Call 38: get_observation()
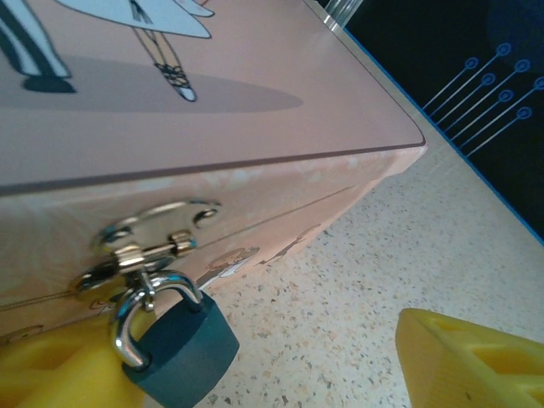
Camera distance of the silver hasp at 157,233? From where the picture was taken, the silver hasp at 157,233 is about 0.06 m away.
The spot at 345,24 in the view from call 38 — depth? Judging by eye, the spot at 345,24 in the view from call 38 is 0.63 m from the camera.
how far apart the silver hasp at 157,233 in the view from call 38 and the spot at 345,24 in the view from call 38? The Euclidean distance from the silver hasp at 157,233 in the view from call 38 to the spot at 345,24 in the view from call 38 measures 0.69 m.
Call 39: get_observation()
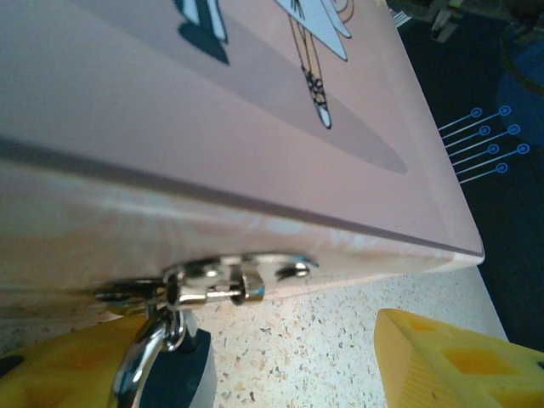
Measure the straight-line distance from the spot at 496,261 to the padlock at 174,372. The actual distance between the spot at 496,261 and the padlock at 174,372 is close to 0.66 m.
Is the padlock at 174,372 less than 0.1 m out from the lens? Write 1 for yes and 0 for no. 1
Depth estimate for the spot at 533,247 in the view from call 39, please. The camera sees the spot at 533,247 in the view from call 39 at a depth of 0.55 m.
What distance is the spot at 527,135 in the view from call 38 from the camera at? In camera coordinates, the spot at 527,135 in the view from call 38 has a depth of 0.48 m.
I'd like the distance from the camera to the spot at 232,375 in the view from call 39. The camera depth at the spot at 232,375 in the view from call 39 is 0.12 m.
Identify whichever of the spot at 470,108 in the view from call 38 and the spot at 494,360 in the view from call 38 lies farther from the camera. Depth comparison of the spot at 470,108 in the view from call 38 and the spot at 494,360 in the view from call 38: the farther is the spot at 470,108 in the view from call 38.
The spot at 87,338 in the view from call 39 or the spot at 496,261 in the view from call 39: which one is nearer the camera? In the comparison between the spot at 87,338 in the view from call 39 and the spot at 496,261 in the view from call 39, the closer to the camera is the spot at 87,338 in the view from call 39.
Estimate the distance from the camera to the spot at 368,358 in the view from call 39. The image puts the spot at 368,358 in the view from call 39 at a depth of 0.20 m.
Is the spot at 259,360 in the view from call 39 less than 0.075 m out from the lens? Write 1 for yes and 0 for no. 0
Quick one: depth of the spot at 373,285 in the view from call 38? Looking through the camera, the spot at 373,285 in the view from call 38 is about 0.20 m away.
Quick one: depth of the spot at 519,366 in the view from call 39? The spot at 519,366 in the view from call 39 has a depth from the camera of 0.06 m.
